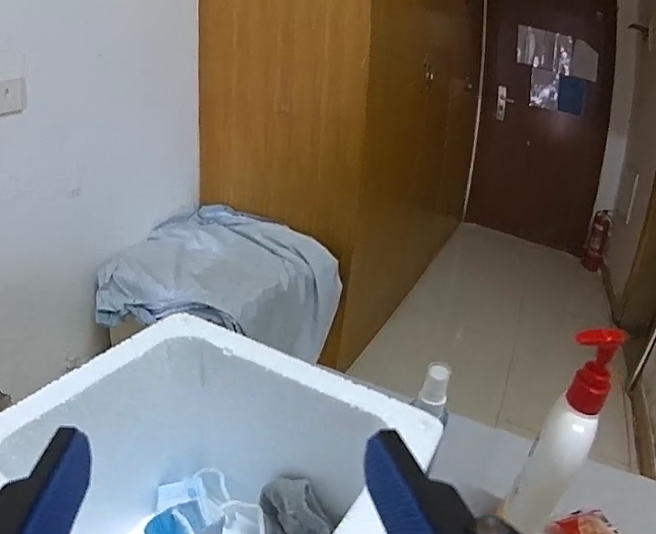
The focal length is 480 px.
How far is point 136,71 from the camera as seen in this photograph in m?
1.21

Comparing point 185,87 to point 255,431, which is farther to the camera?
point 185,87

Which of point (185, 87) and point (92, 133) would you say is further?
point (185, 87)

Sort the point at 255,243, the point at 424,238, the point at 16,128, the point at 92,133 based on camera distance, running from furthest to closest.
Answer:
the point at 424,238 → the point at 255,243 → the point at 92,133 → the point at 16,128

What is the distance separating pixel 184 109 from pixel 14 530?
154.9 centimetres

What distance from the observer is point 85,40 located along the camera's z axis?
102.2 centimetres

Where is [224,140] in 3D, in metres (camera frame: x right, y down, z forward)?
(-0.329, -0.426, 1.510)

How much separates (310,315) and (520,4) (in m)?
3.11

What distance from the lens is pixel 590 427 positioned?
0.26m

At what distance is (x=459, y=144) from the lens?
2.90m

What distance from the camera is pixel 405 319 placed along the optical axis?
2.20 meters

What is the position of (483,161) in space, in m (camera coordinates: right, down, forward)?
(1.249, -0.829, 3.536)

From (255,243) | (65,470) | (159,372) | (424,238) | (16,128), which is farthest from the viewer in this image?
(424,238)

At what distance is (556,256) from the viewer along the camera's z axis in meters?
3.32

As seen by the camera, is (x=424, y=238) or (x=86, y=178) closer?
(x=86, y=178)

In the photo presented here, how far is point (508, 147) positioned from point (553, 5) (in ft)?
3.99

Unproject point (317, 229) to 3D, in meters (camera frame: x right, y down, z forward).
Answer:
(-0.030, -0.116, 1.478)

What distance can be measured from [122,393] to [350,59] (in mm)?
1212

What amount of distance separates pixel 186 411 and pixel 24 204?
3.245 feet

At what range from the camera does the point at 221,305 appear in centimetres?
111.8

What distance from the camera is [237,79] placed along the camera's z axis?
140.8 centimetres

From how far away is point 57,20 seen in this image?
922 mm

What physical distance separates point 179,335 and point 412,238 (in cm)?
199.5
